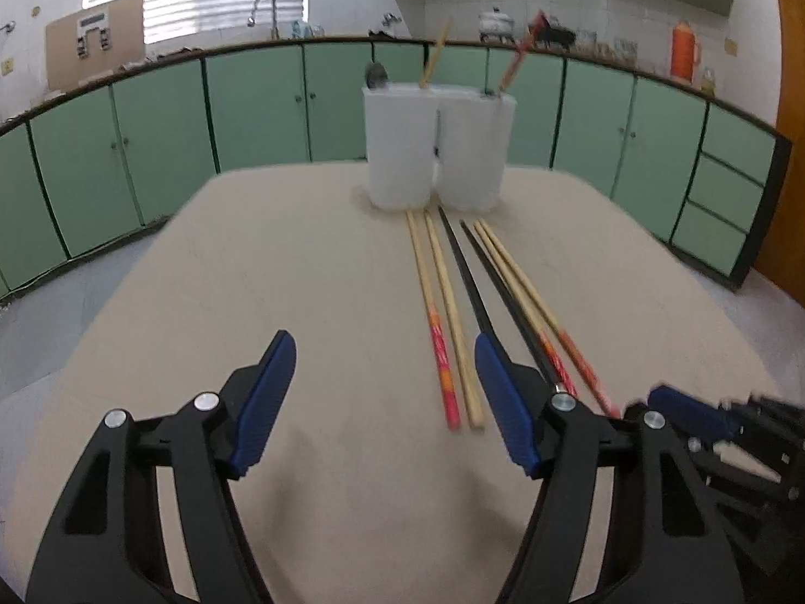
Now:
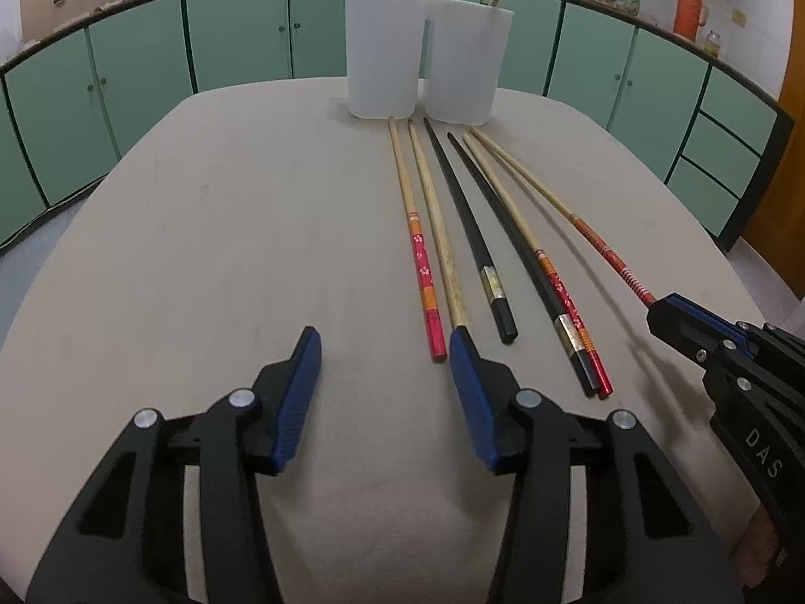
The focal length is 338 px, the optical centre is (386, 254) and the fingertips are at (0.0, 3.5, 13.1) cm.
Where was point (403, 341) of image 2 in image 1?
[426, 417]
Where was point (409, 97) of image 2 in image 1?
[425, 185]
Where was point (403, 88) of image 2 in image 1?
[419, 178]
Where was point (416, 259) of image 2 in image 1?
[435, 349]
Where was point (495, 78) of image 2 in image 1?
[503, 161]
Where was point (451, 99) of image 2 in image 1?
[462, 186]
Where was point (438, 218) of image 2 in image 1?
[454, 310]
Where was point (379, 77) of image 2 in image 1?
[398, 171]
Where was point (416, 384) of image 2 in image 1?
[435, 449]
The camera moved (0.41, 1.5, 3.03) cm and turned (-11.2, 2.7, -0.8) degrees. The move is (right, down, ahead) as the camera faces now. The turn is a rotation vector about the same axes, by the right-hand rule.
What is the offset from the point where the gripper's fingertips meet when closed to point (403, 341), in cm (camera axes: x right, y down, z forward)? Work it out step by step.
In image 1: (426, 417)
Lens distortion: small
Without the rotation = (426, 417) rotated by (11.2, -2.7, 0.8) degrees = (406, 342)
Disparity in x = 406 - 403 = 3 px, too small to triangulate
Depth: about 13.5 cm
Right of the camera = (x - centre x) * depth / focal length = (403 - 386) * 13.5 / 338 = 0.7 cm
Down from the camera = (y - centre y) * depth / focal length = (341 - 254) * 13.5 / 338 = 3.5 cm
Offset = (right, down, depth) - fingertips = (0.7, 3.5, 13.5) - (0.0, 3.5, 13.1) = (0.7, 0.0, 0.4) cm
Between the fingers? yes
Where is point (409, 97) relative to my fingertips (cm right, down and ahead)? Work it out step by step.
In image 1: (425, 185)
Lens distortion: too large to triangulate
Depth: about 29.0 cm
Right of the camera: about 2.2 cm
Down from the camera: about -14.7 cm
Offset = (right, down, depth) - fingertips = (2.2, -14.7, 29.0) - (0.0, 3.5, 13.1) = (2.2, -18.2, 15.9) cm
Between the fingers? no
